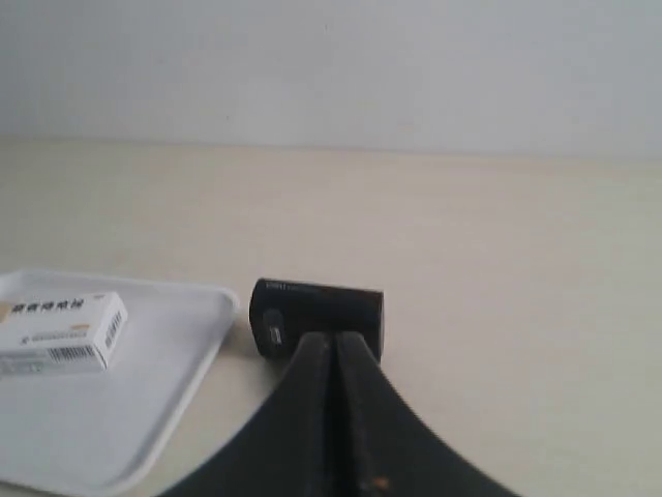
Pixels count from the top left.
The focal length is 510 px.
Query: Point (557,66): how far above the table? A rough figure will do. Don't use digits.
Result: eleven centimetres
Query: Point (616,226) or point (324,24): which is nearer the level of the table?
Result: point (616,226)
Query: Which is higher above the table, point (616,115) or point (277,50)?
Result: point (277,50)
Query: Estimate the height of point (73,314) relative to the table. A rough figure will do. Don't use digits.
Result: three centimetres
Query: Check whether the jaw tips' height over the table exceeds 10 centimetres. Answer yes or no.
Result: yes
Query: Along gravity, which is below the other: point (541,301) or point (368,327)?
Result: point (541,301)
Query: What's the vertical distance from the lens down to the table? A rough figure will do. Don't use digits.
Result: thirty centimetres
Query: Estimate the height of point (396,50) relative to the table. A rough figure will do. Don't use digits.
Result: thirteen centimetres
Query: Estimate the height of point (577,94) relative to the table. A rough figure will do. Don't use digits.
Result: eight centimetres
